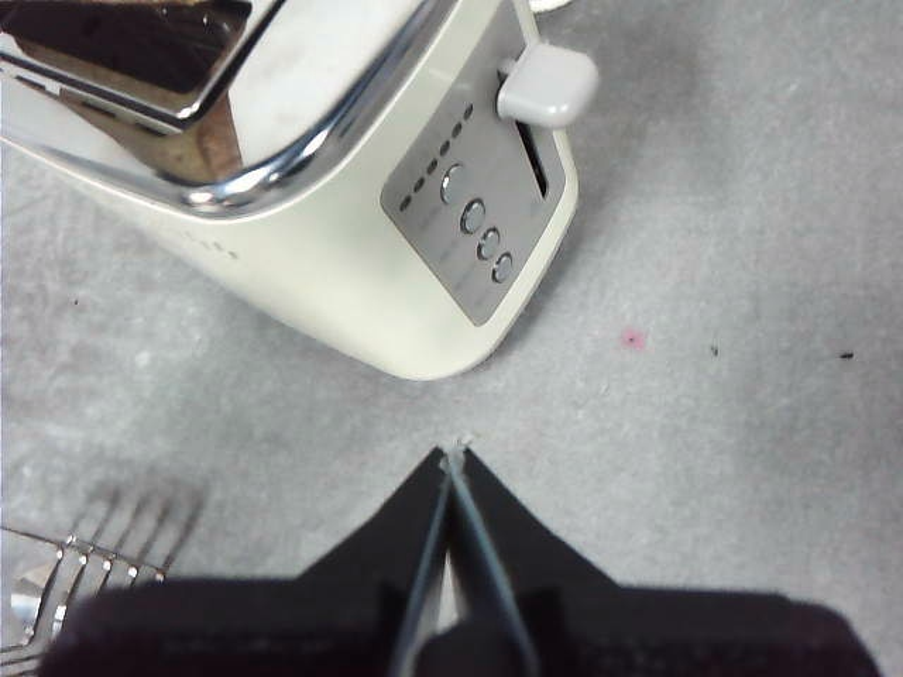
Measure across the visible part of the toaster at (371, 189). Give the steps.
Actual size ≈ 20.8 cm
Endpoints: (79, 189), (576, 189)
Apparent size = 576 − 79 = 497 px
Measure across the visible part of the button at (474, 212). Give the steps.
Actual size ≈ 1.4 cm
Endpoints: (467, 233), (479, 199)
Apparent size = √((479 − 467)² + (233 − 199)²) = 36 px
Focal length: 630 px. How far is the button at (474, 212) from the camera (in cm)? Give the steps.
Distance from the camera = focal length × actual size ÷ apparent size = 630 × 1.4 ÷ 36 = 24.5 cm
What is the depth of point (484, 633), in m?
0.091
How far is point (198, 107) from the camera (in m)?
0.189
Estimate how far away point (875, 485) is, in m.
0.257
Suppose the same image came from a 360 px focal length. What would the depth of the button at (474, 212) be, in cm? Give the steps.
Distance from the camera = focal length × actual size ÷ apparent size = 360 × 1.4 ÷ 36 = 14.0 cm
